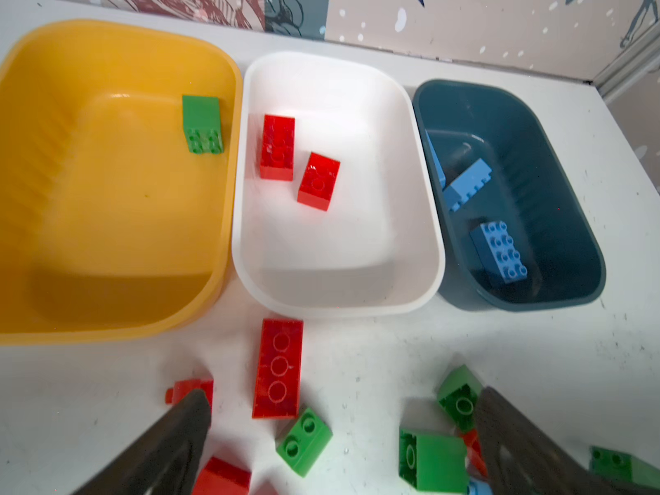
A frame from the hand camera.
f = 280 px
If a pan meant to centre the blue brick @ column 500, row 256 went the right way but far too far, which edge of the view would the blue brick @ column 500, row 256 drift toward, left or right?
left
With depth measured from the camera, does `depth(the green brick @ column 307, row 437) > depth(the blue brick @ column 500, row 256)` hold?
no
To get the yellow container @ column 90, row 213 more centred, should the arm rotate the camera a bit left?
yes
In a left-to-right mirrored copy of this picture, which half holds the blue brick @ column 500, row 256: right or left?
left
If the green brick @ column 307, row 437 were perfectly sharp in this shot, would any blur on the blue brick @ column 500, row 256 come from it being behind the focus or in front of the focus?
behind the focus
